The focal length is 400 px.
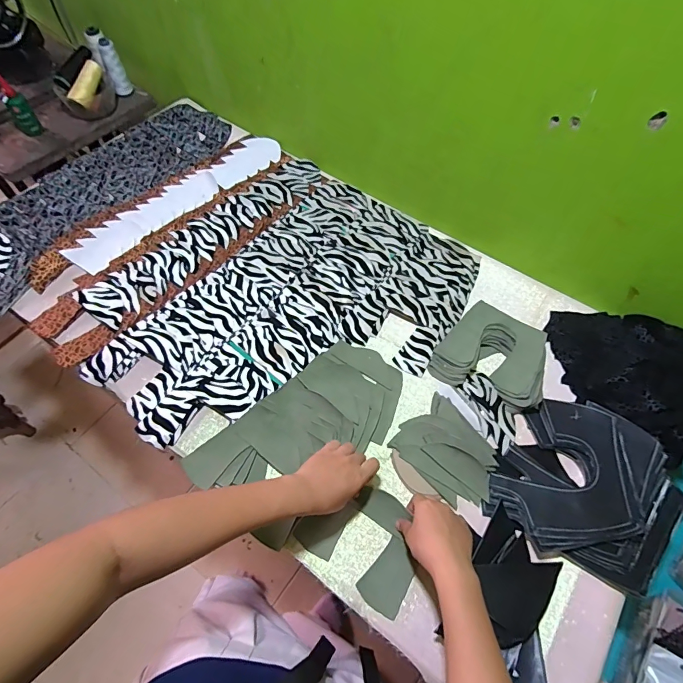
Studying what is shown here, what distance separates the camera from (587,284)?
0.68m

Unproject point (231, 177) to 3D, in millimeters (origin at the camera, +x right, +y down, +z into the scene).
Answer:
(-233, -348, 856)

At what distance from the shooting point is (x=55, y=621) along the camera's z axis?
0.25 metres

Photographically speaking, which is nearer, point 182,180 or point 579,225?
point 579,225

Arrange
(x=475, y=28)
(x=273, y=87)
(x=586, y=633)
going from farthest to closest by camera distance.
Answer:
(x=273, y=87) → (x=475, y=28) → (x=586, y=633)

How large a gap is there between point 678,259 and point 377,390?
468 millimetres

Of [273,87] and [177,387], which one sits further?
[273,87]

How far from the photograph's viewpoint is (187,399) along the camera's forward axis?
597mm

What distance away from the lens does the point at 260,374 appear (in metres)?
0.63

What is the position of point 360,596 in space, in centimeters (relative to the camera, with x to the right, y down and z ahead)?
(2.3, 31.3, 49.6)

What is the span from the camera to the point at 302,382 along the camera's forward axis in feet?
2.02

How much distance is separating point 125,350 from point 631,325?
816 millimetres

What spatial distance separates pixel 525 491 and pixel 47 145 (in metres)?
1.19

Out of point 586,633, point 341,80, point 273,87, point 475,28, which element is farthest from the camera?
point 273,87

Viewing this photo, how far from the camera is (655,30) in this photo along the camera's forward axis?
17.14 inches

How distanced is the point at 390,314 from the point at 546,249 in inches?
11.15

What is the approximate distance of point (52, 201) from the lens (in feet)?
2.62

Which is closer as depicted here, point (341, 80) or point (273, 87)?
point (341, 80)

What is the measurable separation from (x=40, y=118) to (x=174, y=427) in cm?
87.6

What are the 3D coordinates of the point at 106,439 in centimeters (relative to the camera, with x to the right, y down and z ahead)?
(-77.3, 32.3, 133.1)

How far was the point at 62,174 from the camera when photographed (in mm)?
830

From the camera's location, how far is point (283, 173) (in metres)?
0.88

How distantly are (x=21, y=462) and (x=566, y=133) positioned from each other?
66.25 inches
